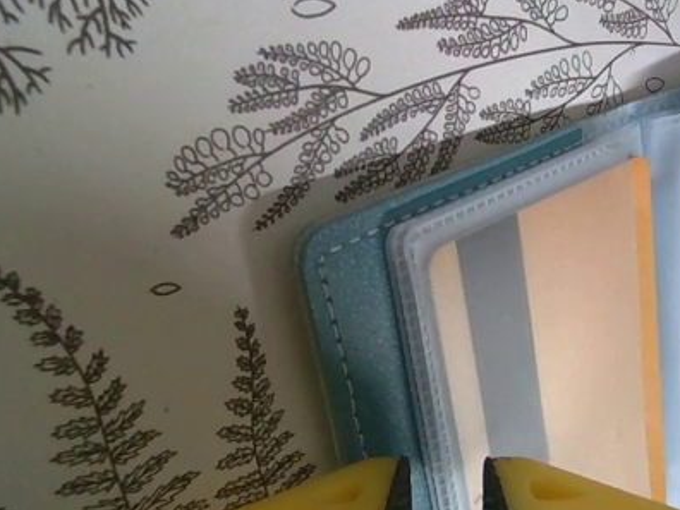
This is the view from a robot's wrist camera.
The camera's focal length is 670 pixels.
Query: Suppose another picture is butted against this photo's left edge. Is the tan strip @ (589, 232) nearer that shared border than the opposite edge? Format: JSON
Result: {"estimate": "no"}
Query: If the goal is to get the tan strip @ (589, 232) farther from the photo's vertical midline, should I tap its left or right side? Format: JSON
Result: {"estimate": "left"}
